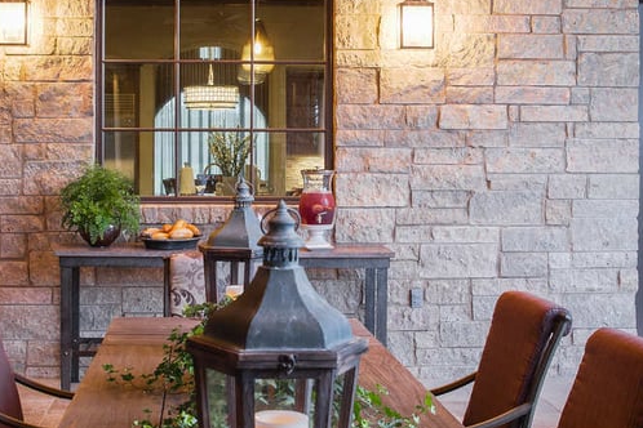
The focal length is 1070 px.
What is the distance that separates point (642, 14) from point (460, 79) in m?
1.14

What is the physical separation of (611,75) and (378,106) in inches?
49.0

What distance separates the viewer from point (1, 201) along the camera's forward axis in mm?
5410

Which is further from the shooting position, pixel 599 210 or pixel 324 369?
pixel 599 210

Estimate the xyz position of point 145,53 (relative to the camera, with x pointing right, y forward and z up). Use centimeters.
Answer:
(-93, 558, 85)

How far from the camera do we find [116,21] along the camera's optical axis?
5.57 meters

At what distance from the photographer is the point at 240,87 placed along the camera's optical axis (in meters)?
5.62

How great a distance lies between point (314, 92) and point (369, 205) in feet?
2.21

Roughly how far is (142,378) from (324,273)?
3075mm

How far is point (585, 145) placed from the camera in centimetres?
573

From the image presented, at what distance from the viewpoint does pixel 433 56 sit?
559 cm

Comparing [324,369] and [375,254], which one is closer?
[324,369]

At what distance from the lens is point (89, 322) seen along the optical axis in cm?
553

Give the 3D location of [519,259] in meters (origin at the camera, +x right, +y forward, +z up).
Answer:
(1.03, 5.70, -0.24)

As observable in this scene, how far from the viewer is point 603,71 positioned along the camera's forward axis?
18.8 feet

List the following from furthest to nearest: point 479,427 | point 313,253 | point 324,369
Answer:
point 313,253
point 479,427
point 324,369

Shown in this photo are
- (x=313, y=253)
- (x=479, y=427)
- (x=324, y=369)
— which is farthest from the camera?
(x=313, y=253)

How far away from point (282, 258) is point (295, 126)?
4.33 meters

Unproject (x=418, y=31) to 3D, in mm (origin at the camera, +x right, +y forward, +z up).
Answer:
(491, 5458, 929)

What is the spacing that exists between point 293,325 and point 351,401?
0.13 metres

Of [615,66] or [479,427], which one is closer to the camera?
[479,427]

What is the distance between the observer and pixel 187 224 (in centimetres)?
541

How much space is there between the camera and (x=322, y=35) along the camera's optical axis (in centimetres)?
566
